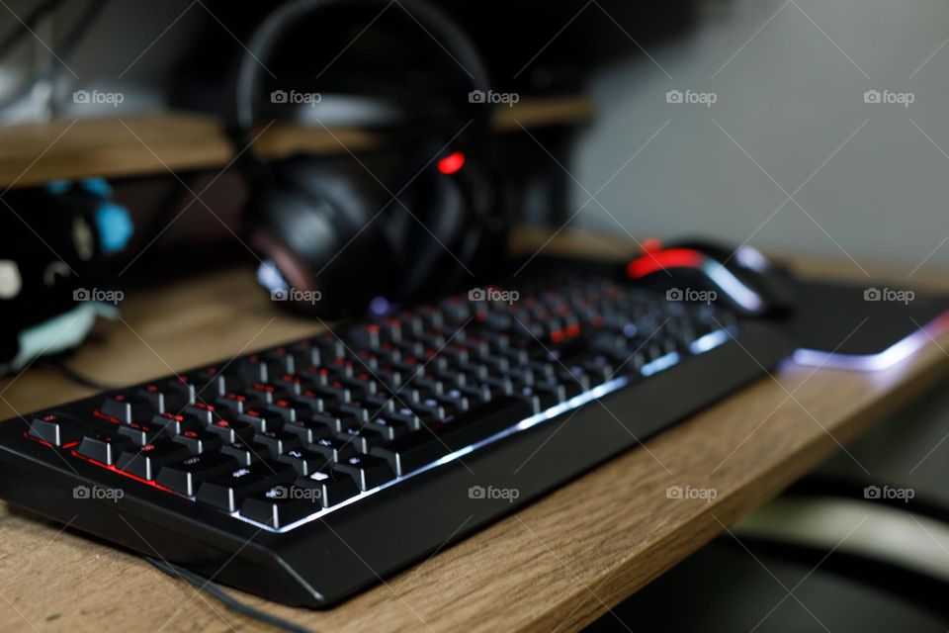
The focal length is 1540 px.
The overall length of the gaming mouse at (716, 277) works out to 5 inches.
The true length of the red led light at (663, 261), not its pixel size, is 2 inches.
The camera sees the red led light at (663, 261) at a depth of 44 inches.
